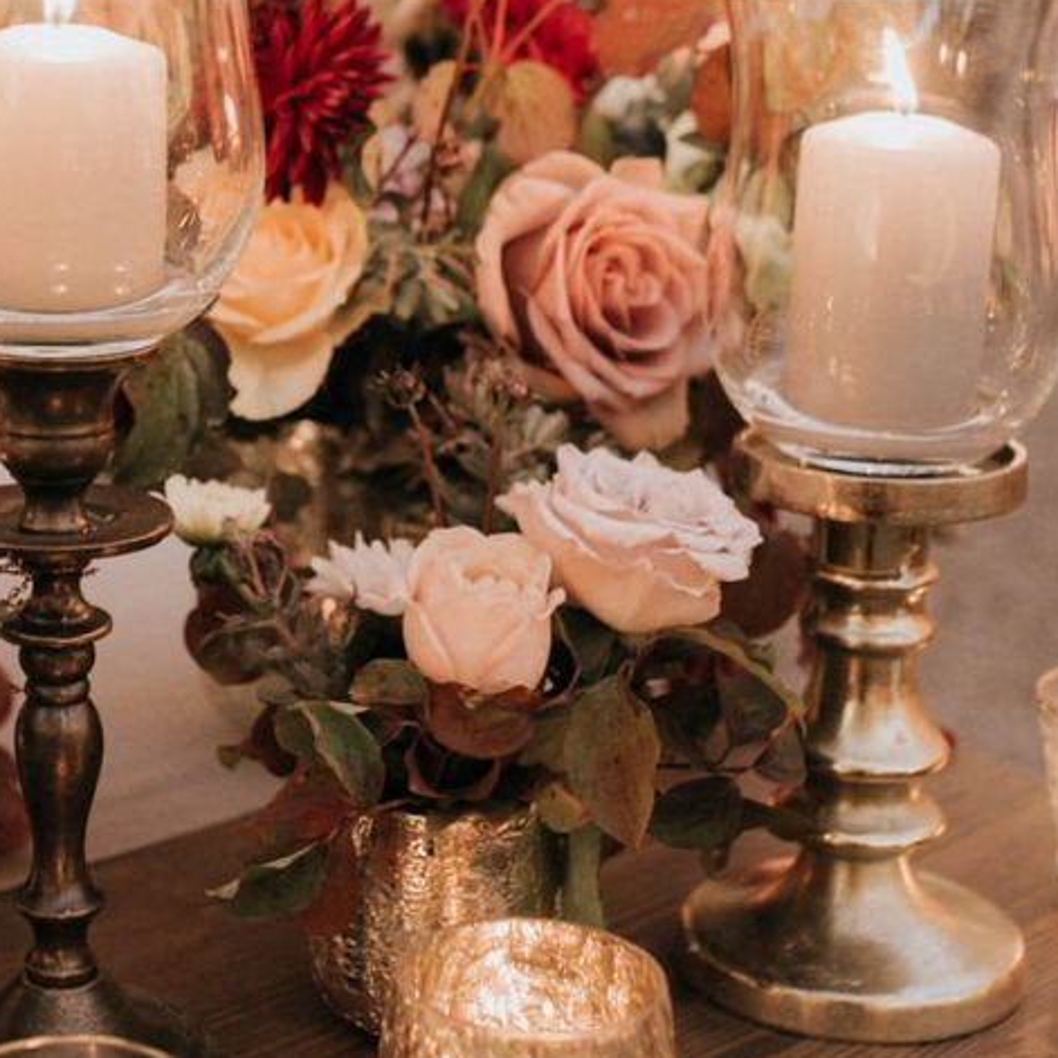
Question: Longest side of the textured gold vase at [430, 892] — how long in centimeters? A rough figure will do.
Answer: 9 cm

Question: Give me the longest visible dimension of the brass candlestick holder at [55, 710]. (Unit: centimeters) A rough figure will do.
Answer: 21 cm

